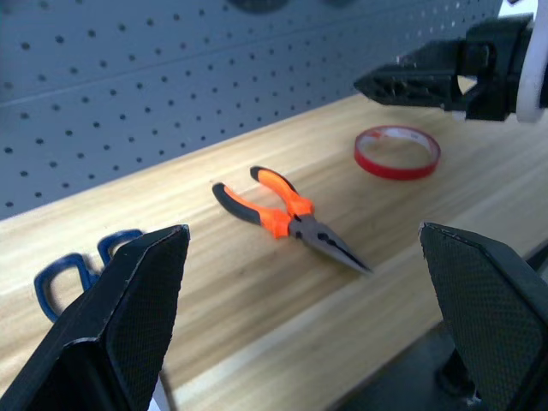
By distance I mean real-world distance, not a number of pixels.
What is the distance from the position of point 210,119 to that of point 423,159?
231 mm

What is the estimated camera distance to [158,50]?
0.305 metres

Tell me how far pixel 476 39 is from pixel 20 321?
1.192 feet

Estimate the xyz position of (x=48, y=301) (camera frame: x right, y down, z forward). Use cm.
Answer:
(-16.0, 6.6, 24.1)

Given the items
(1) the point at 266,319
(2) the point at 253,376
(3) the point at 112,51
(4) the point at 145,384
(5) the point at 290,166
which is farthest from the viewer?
(5) the point at 290,166

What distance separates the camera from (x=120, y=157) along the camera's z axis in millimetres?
345

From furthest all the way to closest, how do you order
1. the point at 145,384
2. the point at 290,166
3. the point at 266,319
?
the point at 290,166
the point at 266,319
the point at 145,384

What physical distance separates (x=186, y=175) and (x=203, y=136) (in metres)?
0.057

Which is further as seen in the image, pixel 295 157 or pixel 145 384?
pixel 295 157

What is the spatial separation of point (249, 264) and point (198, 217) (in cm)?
7.6

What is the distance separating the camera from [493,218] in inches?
11.16

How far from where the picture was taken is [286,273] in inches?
10.16

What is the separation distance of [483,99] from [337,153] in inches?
6.40

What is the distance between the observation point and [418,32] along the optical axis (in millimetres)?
454

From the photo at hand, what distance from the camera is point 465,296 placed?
0.080 metres

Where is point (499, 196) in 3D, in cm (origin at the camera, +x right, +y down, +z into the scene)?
(21.0, -1.3, 30.4)

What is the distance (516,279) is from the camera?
0.066m

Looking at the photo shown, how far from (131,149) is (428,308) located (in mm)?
305

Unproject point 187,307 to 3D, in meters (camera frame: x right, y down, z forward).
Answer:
(-0.059, 0.070, 0.241)

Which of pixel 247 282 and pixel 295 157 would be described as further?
pixel 295 157

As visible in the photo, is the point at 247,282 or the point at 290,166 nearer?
the point at 247,282

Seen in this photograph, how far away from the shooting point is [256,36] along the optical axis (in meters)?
0.343

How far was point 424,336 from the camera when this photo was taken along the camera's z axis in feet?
0.691
